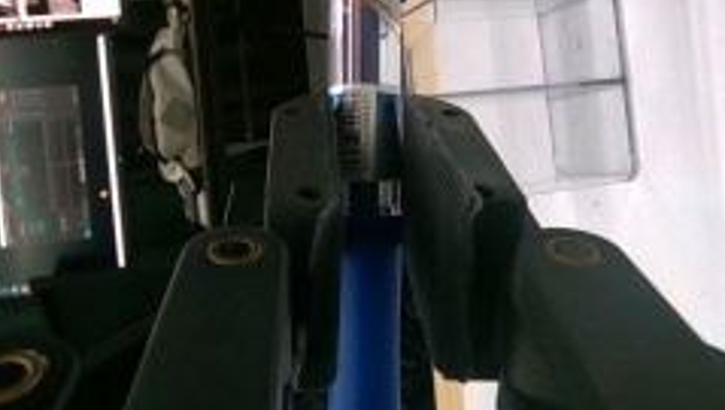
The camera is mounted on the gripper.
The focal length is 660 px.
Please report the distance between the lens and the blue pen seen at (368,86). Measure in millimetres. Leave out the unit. 99
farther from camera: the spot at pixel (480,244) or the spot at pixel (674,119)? spot at pixel (674,119)
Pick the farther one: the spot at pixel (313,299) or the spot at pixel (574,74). spot at pixel (574,74)
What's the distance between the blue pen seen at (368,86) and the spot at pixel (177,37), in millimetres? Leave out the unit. 1178
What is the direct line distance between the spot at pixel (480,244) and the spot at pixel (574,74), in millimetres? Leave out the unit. 213
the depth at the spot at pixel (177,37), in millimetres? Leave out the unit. 1185
